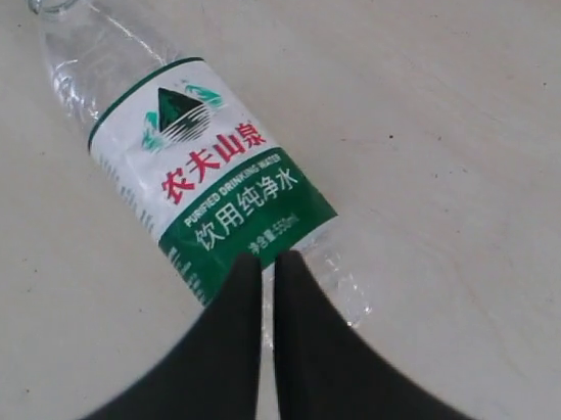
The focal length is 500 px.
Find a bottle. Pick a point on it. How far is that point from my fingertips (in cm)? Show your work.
Where the fingertips would meet: at (265, 284), depth ≈ 12.0 cm
Bottle: at (204, 177), depth ≈ 19.2 cm
Forward = object depth − fingertip depth = 19.2 − 12.0 = 7.2 cm
Right of the fingertips ≈ -2.4 cm
Down from the fingertips ≈ -2.2 cm
Total distance = √(forward² + right² + down²) = √(7.2² + (-2.4)² + (-2.2)²) = 7.9 cm
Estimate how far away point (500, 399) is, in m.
0.213
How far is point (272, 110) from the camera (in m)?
0.254
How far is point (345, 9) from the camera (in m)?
0.253
